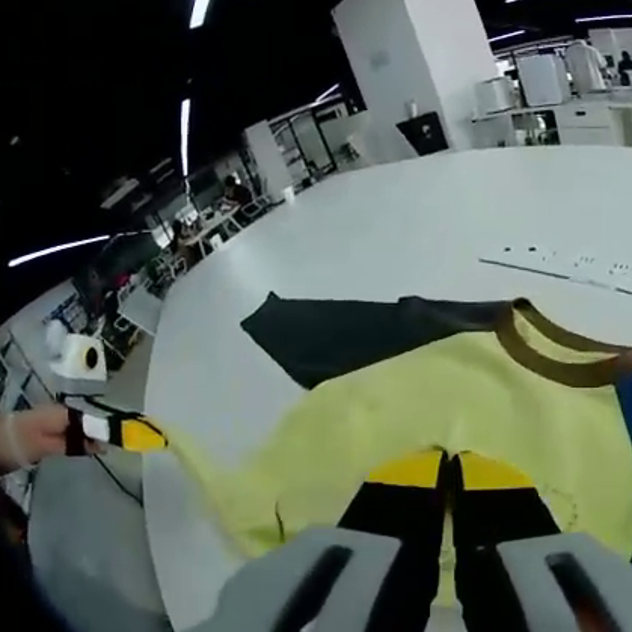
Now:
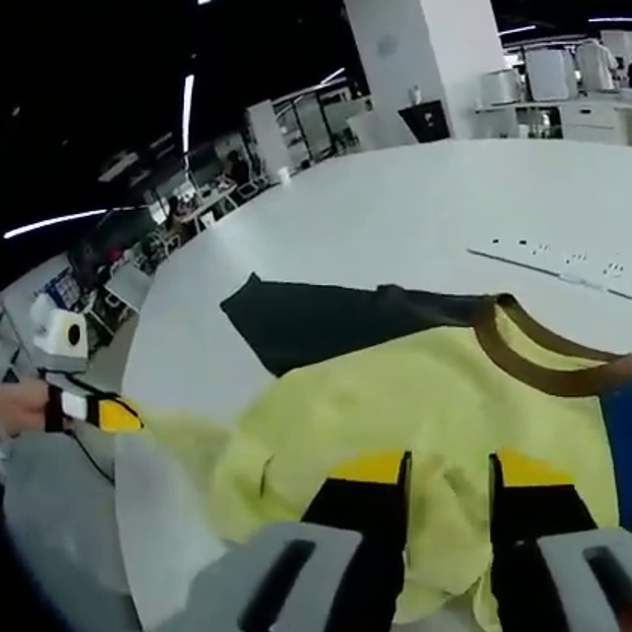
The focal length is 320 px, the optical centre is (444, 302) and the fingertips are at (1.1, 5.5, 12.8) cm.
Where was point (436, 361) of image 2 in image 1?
[462, 364]
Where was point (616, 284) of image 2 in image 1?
[622, 282]
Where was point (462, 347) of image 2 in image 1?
[486, 350]
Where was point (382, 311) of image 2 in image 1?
[405, 321]
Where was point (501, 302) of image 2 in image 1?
[518, 306]
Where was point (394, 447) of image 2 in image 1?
[428, 448]
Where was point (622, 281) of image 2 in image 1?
[628, 279]
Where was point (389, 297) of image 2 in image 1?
[412, 308]
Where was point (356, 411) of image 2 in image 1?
[388, 417]
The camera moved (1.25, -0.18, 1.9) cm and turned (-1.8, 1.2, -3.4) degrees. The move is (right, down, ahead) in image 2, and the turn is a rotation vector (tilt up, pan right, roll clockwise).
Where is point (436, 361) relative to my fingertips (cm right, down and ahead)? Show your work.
In image 1: (462, 364)
Lens distortion: small
With the camera's turn undone = (462, 364) rotated by (1.8, -1.2, 3.4) degrees = (452, 354)
Disparity in x = 452 − 436 = 16 px
Pixels from centre = 452 − 444 = 8 px
Depth = (focal length × move right − pixels from centre × move ahead) / disparity = (320 × 1.25 − 8 × 1.9) / 16 = (400 − 15.2) / 16 = 384.8 / 16 = 24.1 cm
Right of the camera = (x − centre x) × depth / focal length = (436 − 444) × 24.1 / 320 = -0.6 cm
Down from the camera = (y − centre y) × depth / focal length = (361 − 302) × 24.1 / 320 = 4.4 cm
Offset = (right, down, depth) − fingertips = (-0.6, 4.4, 24.1) − (1.1, 5.5, 12.8) = (-1.7, -1.1, 11.3) cm
Would closing now pinch that exact spot? no
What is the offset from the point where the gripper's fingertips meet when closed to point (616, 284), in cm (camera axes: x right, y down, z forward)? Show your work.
In image 1: (622, 282)
Lens distortion: too large to triangulate
Estimated depth ≈ 27.4 cm
Right of the camera ≈ 16.4 cm
Down from the camera ≈ -1.8 cm
Offset = (right, down, depth) − fingertips = (16.4, -1.8, 27.4) − (1.1, 5.5, 12.8) = (15.3, -7.3, 14.6) cm
Would closing now pinch that exact spot? no
